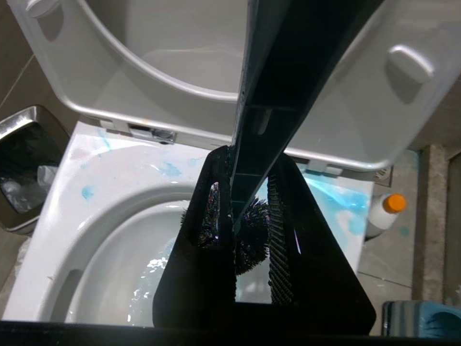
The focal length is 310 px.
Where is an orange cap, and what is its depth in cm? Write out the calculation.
Pixel: (395, 202)
Opposite edges: (383, 206), (406, 200)
Span in the image = √((406 − 383)² + (206 − 200)²) = 24 px
Real span ≈ 4.2 cm
Distance from the camera = focal length × real span / span in the image = 310 × 4.2 / 24 = 54.2 cm
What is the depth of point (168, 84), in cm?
31.4
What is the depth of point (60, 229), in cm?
39.3
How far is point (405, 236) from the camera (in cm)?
77.4
